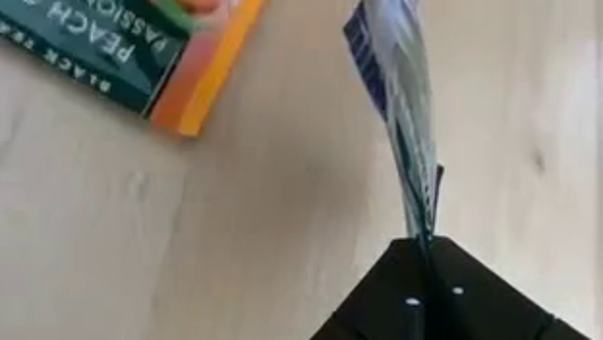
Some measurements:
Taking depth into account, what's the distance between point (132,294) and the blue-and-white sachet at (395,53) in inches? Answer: About 2.8 inches.
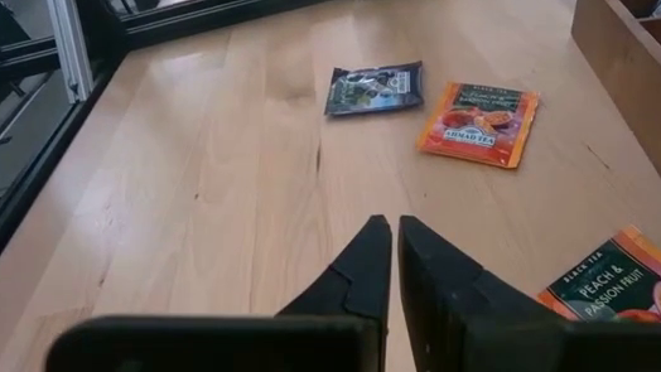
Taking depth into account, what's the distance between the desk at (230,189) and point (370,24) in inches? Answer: About 9.6 inches.
